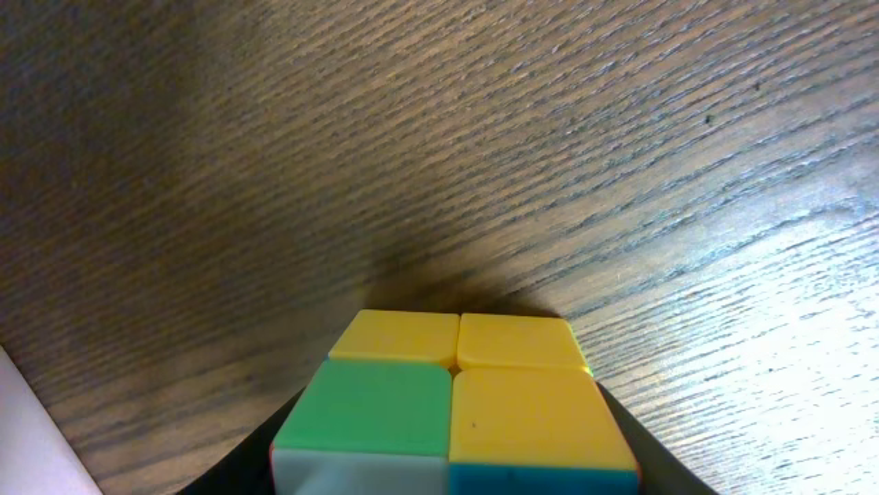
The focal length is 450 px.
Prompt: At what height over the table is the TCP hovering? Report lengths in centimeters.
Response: The tips are 1.6 cm up.

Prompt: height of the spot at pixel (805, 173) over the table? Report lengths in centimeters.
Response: It's 0.0 cm up.

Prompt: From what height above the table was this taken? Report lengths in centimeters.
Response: The camera is at 9.9 cm.

